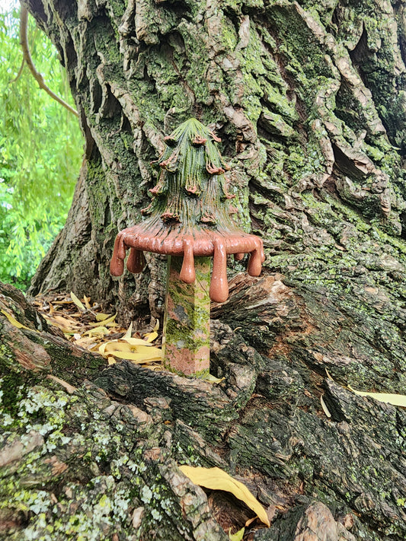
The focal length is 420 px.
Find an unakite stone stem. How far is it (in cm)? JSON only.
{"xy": [188, 319], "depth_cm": 33.0}
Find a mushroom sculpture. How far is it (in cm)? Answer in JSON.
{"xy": [190, 224], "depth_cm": 30.7}
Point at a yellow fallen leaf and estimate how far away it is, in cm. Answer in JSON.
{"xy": [226, 485], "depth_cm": 24.3}
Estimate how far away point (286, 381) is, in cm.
32.6
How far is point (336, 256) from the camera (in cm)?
43.1
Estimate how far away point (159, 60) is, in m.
0.486
